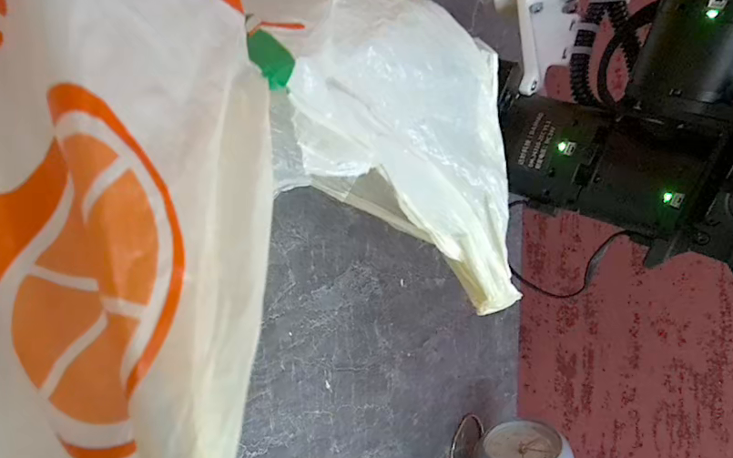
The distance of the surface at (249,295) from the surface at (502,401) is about 72.4 cm.
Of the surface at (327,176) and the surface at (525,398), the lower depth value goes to the surface at (327,176).
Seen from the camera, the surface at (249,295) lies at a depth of 10.1 cm.
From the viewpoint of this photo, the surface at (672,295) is 82.7 cm away.
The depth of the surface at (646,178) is 38.8 cm.
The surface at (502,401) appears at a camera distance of 78.1 cm.
